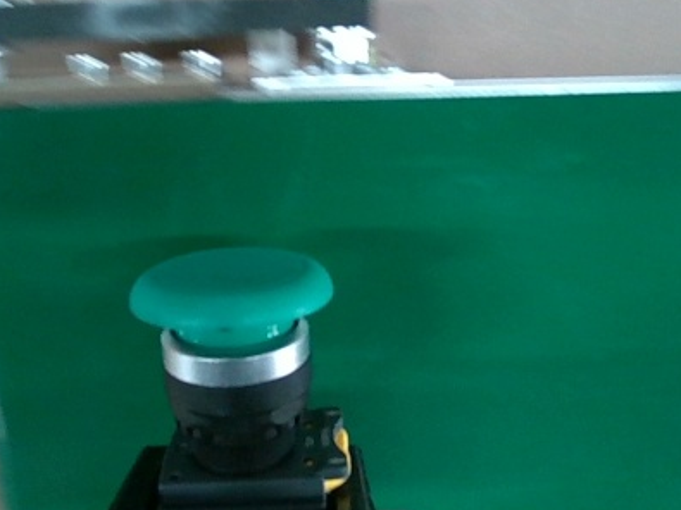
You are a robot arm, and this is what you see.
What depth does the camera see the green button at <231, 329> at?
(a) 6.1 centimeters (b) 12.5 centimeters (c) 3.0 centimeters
b

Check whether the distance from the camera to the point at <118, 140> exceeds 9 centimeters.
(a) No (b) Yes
b

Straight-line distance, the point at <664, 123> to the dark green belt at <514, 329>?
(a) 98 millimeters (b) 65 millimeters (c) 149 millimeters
b

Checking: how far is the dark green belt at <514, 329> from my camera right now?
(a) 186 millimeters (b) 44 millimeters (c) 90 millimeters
a

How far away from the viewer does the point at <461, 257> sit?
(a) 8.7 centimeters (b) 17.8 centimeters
b

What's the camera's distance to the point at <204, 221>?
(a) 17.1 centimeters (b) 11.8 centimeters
a

